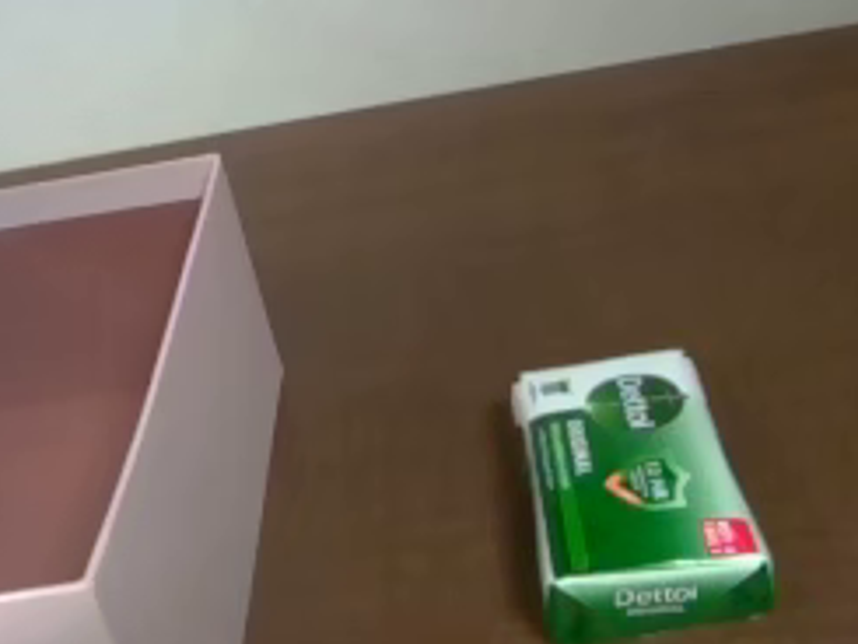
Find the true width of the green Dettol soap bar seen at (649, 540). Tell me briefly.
Somewhere near 5.2 cm.
